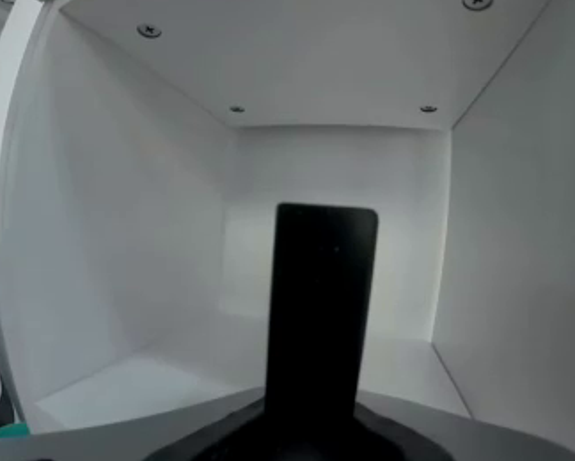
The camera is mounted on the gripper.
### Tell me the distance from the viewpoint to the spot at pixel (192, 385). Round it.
6 inches or so.

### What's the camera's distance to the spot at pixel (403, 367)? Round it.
It's about 8 inches away.

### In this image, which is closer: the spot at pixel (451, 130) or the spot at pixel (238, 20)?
The spot at pixel (238, 20) is closer.

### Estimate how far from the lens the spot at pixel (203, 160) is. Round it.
About 11 inches from the camera.

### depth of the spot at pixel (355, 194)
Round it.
Roughly 11 inches from the viewpoint.

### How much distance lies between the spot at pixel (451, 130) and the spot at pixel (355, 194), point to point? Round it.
About 5 inches, straight-line.

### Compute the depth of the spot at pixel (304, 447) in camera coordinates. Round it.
Around 3 inches.

